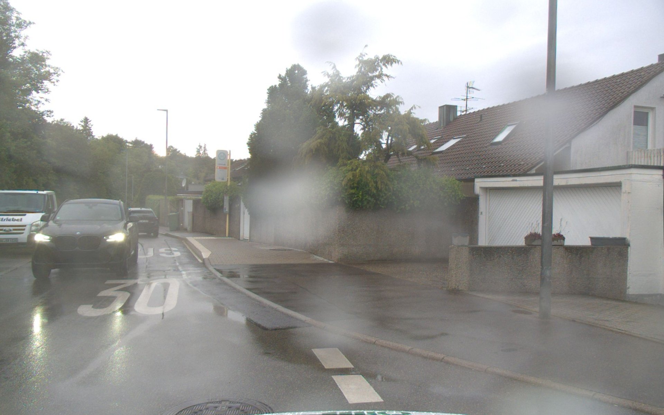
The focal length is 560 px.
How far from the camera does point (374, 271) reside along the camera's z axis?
1329cm

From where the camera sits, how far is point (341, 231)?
49.9 feet

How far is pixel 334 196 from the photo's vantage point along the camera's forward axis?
15.0 m

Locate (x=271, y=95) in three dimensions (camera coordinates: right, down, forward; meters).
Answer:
(-2.23, -3.52, 18.93)

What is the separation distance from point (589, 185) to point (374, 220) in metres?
5.52

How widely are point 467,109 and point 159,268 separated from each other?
2267cm

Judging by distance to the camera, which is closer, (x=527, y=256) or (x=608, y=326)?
(x=608, y=326)

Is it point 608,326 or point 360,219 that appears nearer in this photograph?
point 608,326

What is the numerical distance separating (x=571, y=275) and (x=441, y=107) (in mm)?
21442

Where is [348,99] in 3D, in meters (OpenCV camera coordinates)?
(0.31, -2.73, 15.23)

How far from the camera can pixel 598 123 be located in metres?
17.9

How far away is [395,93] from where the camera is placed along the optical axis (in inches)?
627

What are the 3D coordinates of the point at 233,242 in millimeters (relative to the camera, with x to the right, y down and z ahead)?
(-3841, 1366, 20586)

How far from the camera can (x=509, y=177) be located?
1534 centimetres

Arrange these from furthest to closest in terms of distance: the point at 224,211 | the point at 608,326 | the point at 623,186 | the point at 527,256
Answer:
the point at 224,211 > the point at 623,186 > the point at 527,256 > the point at 608,326

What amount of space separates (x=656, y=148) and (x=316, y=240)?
10.9m

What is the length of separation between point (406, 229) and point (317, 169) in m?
3.06

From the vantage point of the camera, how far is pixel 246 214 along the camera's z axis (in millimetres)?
23168

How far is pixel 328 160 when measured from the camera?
16.8m

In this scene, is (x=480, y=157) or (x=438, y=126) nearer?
(x=480, y=157)

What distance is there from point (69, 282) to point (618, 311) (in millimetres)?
10379

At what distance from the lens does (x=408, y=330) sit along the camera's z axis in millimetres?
15434

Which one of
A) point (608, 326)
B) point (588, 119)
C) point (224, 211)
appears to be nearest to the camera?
point (608, 326)
